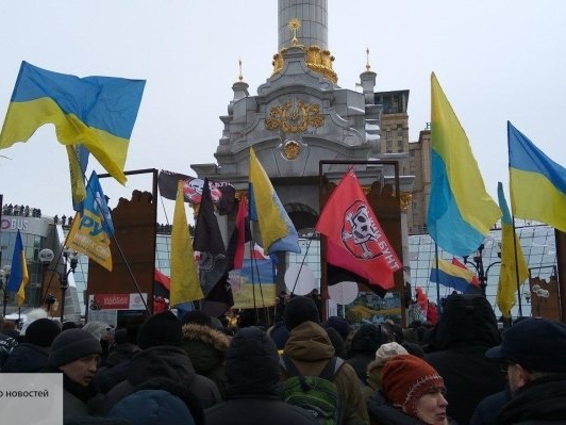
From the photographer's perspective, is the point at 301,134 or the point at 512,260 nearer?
the point at 512,260

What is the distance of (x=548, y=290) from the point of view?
973 inches

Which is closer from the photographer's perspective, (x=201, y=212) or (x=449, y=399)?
(x=449, y=399)

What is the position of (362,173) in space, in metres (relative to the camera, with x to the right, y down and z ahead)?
(2.89, -1.44, 23.49)

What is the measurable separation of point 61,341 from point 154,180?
914cm

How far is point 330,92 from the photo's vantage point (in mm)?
25622

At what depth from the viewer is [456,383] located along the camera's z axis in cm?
432

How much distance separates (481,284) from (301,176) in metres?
8.52

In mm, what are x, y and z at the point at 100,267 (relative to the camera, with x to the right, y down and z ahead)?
(-3834, 1163, 13268)

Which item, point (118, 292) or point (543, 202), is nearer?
point (543, 202)

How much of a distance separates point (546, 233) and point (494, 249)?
11.4m

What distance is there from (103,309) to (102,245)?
166cm

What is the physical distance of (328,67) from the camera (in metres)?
27.6

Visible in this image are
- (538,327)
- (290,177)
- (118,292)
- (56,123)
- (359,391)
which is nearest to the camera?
(538,327)

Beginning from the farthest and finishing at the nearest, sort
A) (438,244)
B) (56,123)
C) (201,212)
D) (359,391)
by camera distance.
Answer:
1. (201,212)
2. (438,244)
3. (56,123)
4. (359,391)

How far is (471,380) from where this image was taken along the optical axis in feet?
14.2

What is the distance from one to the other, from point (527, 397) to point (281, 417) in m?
1.14

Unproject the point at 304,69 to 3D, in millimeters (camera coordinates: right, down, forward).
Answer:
(880, -5784, 25969)

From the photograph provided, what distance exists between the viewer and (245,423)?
312 cm

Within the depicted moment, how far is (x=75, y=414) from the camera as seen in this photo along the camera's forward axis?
337 cm

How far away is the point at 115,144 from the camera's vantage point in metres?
7.75

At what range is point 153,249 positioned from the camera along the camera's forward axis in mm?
12782

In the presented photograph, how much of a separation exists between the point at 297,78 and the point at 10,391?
23455mm
